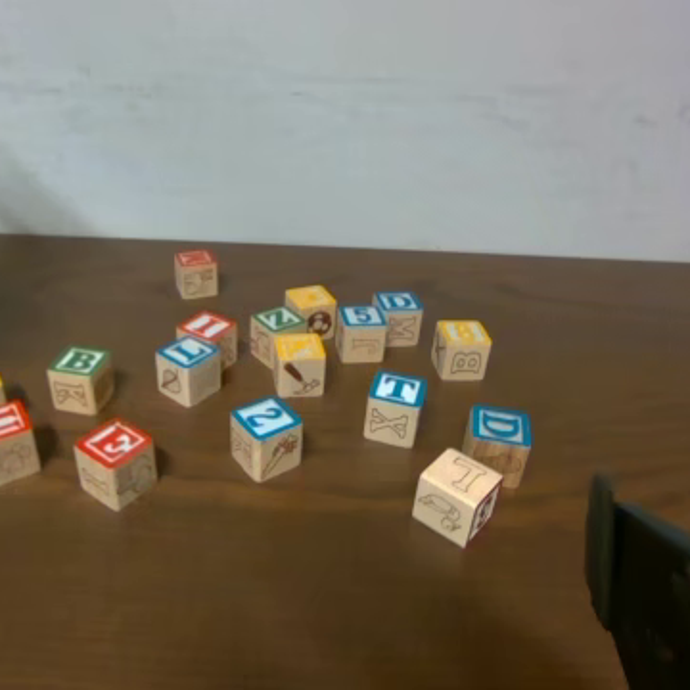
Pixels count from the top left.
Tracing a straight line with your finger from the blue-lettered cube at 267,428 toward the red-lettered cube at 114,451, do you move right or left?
Left.
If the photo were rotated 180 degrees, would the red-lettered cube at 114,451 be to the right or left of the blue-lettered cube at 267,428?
Right.
